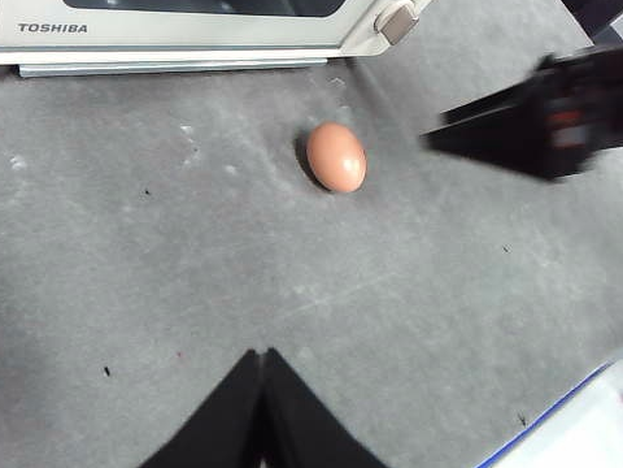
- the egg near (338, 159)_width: 4 cm
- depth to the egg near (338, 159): 46 cm
